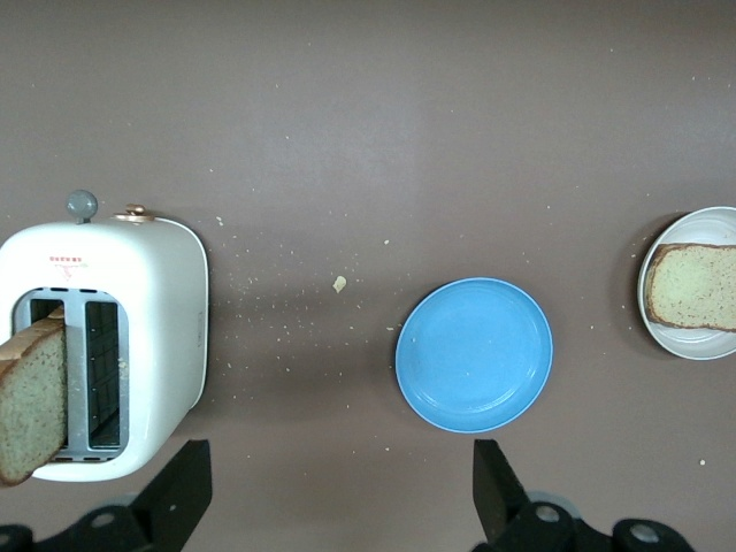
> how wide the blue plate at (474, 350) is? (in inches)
7.7in
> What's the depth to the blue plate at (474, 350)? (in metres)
0.563m
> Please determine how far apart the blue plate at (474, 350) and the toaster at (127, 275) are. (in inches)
15.6in
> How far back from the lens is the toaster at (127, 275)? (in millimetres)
356mm
